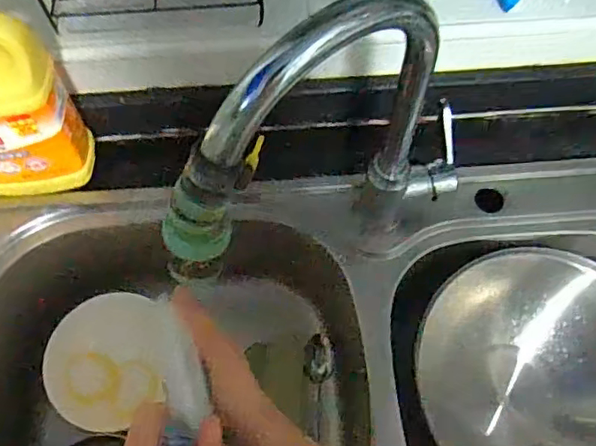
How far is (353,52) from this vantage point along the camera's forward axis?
61.5 cm

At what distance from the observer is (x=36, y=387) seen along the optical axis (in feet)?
2.091

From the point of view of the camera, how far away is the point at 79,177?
1.979 ft

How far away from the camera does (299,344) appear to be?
72.7 centimetres

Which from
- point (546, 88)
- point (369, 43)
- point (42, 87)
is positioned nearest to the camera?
point (42, 87)

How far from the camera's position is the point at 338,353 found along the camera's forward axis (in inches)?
27.99

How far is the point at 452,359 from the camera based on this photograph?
26.50 inches

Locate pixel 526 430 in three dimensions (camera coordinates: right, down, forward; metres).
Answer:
(0.265, 0.241, 0.685)

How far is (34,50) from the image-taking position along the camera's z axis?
47.1 cm

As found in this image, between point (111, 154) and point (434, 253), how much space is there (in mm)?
369

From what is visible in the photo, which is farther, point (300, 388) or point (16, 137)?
point (300, 388)

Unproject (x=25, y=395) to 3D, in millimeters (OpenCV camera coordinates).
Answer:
(-291, 184, 626)

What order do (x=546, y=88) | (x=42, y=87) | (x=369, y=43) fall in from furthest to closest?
1. (x=546, y=88)
2. (x=369, y=43)
3. (x=42, y=87)

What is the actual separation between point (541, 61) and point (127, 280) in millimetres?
537

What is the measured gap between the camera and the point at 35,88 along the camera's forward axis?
0.489 metres

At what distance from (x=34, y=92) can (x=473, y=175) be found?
17.95 inches

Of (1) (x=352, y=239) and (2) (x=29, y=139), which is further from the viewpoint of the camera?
(1) (x=352, y=239)

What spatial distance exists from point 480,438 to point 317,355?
21.9 centimetres

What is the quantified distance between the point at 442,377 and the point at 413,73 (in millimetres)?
391

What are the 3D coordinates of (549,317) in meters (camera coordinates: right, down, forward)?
(0.264, 0.099, 0.617)

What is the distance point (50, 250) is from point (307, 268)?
0.298m

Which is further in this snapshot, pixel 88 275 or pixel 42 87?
pixel 88 275

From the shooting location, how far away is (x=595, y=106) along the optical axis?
70.1 centimetres
